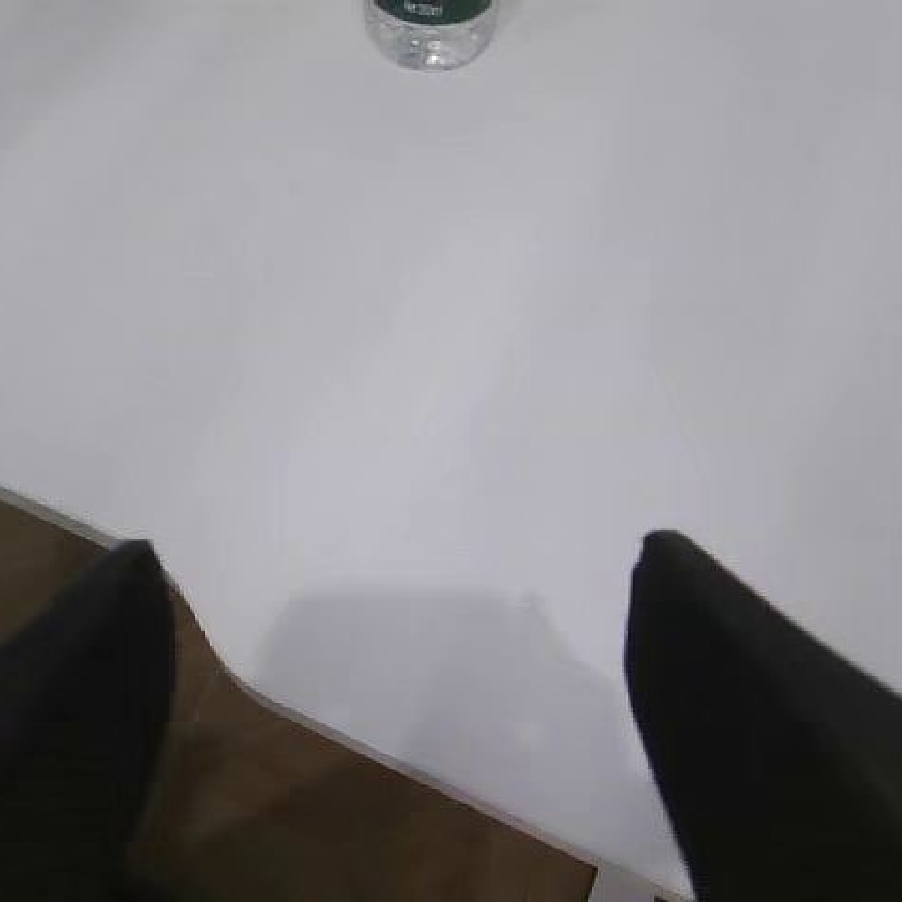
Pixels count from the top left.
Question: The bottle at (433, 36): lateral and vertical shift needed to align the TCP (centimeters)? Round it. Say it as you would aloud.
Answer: right by two centimetres; up by six centimetres

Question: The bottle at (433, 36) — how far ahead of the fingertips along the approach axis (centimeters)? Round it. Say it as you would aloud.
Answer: thirty-four centimetres

